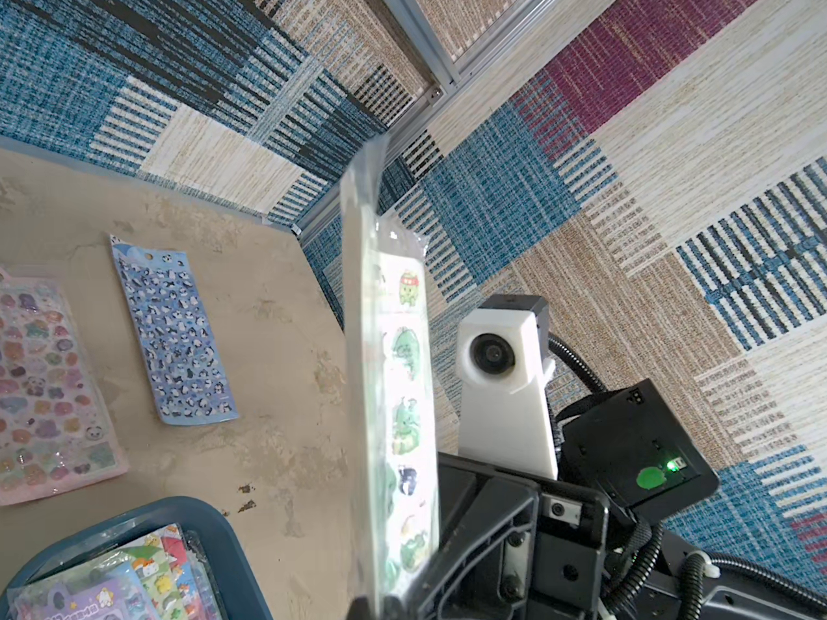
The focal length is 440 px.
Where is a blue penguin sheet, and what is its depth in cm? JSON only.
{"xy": [193, 396], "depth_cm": 47.0}
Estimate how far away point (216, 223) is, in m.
0.659
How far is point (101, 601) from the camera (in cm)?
29.7
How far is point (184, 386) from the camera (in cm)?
46.6
